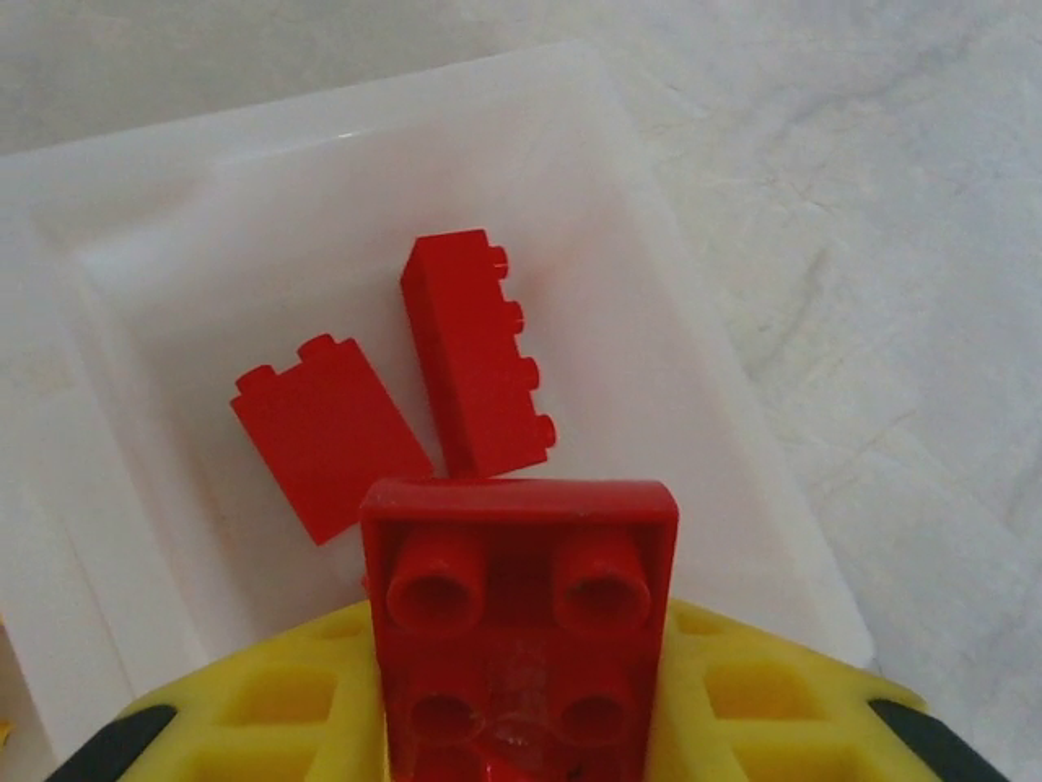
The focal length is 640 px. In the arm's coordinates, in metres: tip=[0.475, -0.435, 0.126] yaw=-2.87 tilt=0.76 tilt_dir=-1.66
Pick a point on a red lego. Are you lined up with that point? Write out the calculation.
Red lego: pixel (518, 593)
Where the gripper would land if it went straight down: (517, 635)
Gap right in the image ≈ -0.008 m
Gap up in the image ≈ 0.007 m
Image right, in the arm's axes = (cos(yaw), sin(yaw)) = (cos(-2.87), sin(-2.87)) = (-0.963, -0.268)
Image up, in the arm's axes = (-sin(yaw), cos(yaw)) = (0.268, -0.963)
Move = gap right × image right + gap up × image up = -0.008 × (-0.963, -0.268) + 0.007 × (0.268, -0.963) = (0.010, -0.005) m
New position = tip + move = (0.475, -0.435) + (0.010, -0.005) = (0.485, -0.440) m
Length of the move = √(0.010² + (-0.005)²) = 0.011 m
Lined up (within 0.02 m)? 0.011 < 0.02, so yes
